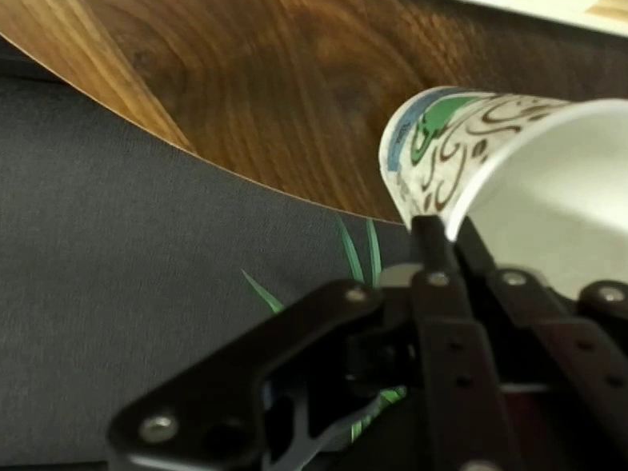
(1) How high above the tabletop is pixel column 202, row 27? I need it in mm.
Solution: 0 mm
